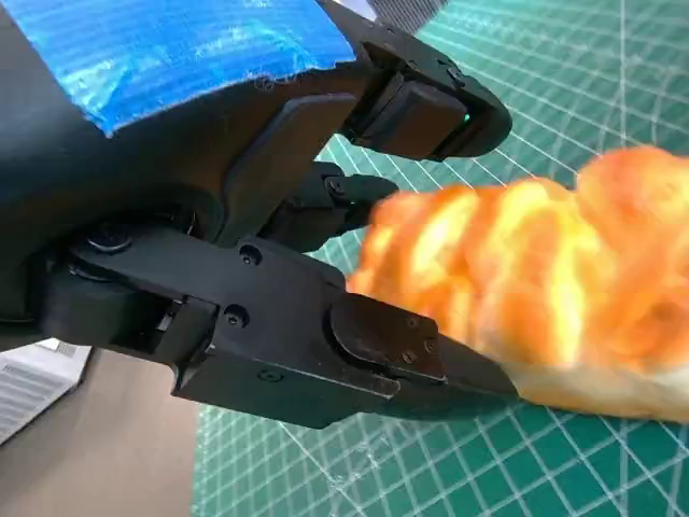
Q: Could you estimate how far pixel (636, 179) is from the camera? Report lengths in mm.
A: Its depth is about 86 mm.
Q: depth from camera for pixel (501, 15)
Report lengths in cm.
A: 24.1 cm, roughly.
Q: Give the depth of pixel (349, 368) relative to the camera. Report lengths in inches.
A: That's 2.9 in.
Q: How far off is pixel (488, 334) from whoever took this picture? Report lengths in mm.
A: Roughly 96 mm.
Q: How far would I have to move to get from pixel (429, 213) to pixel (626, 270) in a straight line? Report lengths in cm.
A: Just about 5.0 cm.
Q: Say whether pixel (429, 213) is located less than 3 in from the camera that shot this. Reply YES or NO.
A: NO
